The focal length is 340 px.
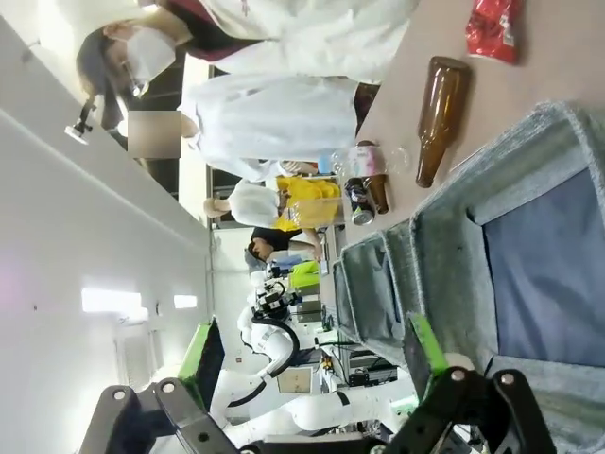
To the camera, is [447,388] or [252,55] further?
[252,55]

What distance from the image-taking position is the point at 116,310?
2.564m

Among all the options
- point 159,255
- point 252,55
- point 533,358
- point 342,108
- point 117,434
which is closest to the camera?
point 117,434

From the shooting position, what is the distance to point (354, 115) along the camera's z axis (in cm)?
121.0

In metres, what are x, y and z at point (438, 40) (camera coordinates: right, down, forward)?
(0.199, -0.285, 0.422)

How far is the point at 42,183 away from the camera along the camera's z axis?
5.905 ft

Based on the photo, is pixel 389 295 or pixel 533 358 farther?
pixel 389 295

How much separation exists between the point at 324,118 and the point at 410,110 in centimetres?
67.4

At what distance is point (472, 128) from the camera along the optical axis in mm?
386

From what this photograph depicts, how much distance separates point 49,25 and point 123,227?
1.931m

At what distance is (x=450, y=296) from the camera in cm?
40.1

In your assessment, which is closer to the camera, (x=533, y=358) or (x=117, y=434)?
(x=117, y=434)

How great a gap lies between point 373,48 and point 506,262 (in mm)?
521

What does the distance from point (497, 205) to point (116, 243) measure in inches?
120.47

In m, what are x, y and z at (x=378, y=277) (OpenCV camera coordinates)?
(0.170, 0.099, 0.755)

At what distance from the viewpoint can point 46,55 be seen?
5.729 ft

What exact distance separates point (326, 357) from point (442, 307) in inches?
94.05

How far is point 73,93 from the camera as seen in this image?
7.023 ft

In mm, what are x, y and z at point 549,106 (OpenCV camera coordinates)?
(149, -77, 159)

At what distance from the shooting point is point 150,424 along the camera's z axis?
0.087 meters

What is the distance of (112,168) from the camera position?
2760 millimetres

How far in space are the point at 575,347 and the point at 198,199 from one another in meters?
5.343

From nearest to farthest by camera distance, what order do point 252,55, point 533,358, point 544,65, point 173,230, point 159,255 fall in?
point 544,65 → point 533,358 → point 252,55 → point 159,255 → point 173,230
